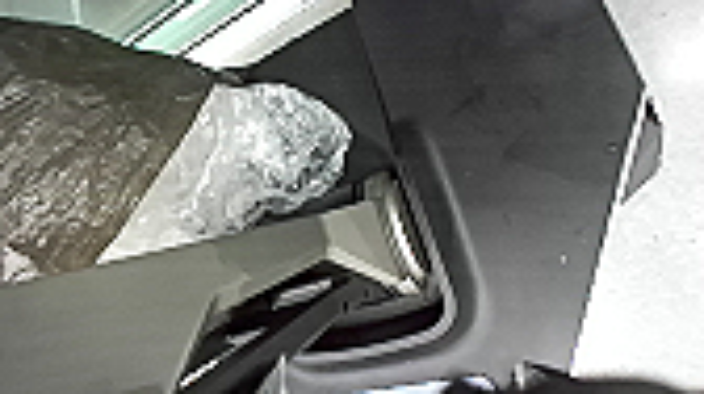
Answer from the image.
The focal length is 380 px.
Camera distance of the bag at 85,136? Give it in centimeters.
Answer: approximately 25.0 cm
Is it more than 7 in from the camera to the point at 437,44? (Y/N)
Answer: Y
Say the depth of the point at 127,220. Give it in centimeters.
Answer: approximately 25.1 cm
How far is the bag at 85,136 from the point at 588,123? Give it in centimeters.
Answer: approximately 40.1 cm
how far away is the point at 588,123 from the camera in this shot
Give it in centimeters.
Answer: approximately 34.1 cm
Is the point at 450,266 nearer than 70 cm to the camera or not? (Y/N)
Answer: Y
